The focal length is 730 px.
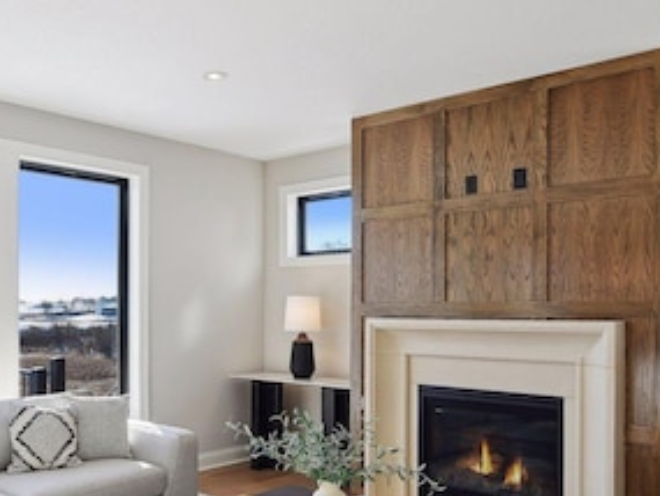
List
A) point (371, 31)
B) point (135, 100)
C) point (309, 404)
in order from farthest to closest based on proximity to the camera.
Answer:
1. point (309, 404)
2. point (135, 100)
3. point (371, 31)

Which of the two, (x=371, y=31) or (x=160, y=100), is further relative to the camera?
(x=160, y=100)

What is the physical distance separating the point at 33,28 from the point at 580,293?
3081 mm

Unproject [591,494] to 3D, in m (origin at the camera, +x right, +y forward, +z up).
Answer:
(1.34, 3.91, -1.29)

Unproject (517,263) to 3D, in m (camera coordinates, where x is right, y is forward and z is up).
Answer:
(1.04, 4.36, -0.10)

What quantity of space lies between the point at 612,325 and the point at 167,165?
325 centimetres

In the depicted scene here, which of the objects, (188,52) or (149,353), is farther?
(149,353)

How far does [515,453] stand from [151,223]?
9.57 feet

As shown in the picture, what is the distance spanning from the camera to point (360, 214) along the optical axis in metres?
5.03

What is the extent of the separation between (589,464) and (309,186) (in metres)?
3.08

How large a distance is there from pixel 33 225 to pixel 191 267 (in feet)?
4.24

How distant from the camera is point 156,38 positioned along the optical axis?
3.54m

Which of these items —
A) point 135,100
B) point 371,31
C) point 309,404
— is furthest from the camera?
point 309,404

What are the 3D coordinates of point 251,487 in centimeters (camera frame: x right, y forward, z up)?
(-56, 498, -169)

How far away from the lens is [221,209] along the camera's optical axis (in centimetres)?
591

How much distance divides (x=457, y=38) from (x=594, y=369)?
1.82 m

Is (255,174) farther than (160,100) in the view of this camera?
Yes

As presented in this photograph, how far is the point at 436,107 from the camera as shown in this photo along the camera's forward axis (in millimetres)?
4717

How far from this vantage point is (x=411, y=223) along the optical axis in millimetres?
4788

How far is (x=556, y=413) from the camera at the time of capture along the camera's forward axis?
4.13 metres

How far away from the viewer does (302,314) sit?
5.55 m

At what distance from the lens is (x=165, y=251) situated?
17.8 ft

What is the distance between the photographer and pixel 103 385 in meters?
5.13
